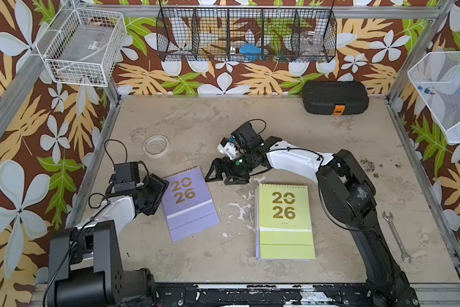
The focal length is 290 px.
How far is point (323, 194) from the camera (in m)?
0.59
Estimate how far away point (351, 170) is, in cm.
60.2
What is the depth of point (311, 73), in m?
1.19
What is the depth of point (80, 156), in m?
1.01
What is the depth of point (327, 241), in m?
0.86
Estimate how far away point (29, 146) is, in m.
0.76
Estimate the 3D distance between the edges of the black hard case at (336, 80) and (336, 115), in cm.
16.8
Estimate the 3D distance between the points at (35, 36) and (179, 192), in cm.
60.5
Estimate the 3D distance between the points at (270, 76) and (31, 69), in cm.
80.3
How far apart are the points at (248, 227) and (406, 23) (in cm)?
87.8
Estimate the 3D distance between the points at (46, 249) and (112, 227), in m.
0.53
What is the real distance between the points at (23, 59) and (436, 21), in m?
1.24
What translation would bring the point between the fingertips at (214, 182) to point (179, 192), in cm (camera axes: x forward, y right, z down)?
0.1, -11.6, 3.5
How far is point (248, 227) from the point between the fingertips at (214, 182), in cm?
17.6
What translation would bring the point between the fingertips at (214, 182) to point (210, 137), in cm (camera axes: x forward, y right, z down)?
16.2, -3.2, -13.8
